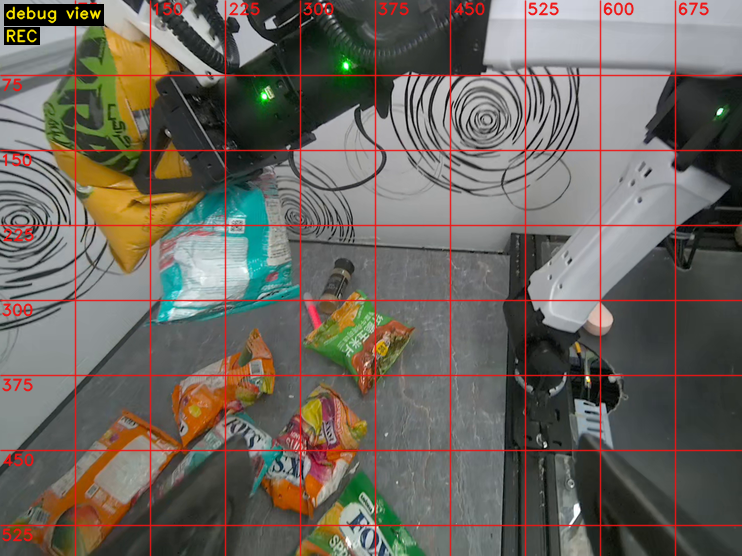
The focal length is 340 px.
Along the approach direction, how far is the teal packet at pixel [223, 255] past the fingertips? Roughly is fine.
19 centimeters.
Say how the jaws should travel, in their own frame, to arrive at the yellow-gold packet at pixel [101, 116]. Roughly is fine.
21 centimeters left, then 6 centimeters up, then 19 centimeters forward.
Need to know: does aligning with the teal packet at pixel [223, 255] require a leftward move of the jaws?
Yes.
